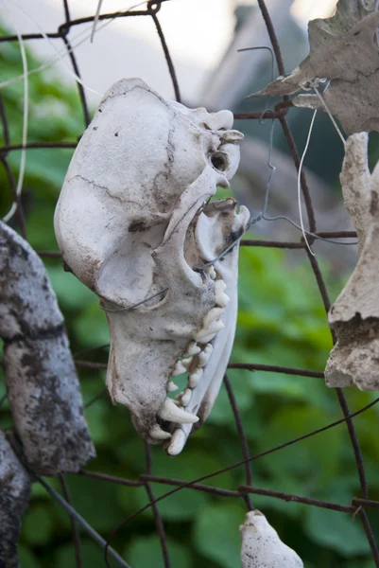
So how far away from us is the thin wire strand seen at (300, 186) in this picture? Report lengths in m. 0.376 metres or so.
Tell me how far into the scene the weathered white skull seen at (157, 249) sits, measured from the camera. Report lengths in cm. It's about 34.3 centimetres away.
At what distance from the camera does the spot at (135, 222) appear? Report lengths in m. I'd estimate 0.347 metres.
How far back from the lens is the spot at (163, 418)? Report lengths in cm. 35.9 centimetres, roughly.
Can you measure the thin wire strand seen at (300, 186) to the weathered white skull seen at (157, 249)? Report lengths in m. The distance is about 0.063 metres.
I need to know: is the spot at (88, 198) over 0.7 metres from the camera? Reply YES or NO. NO
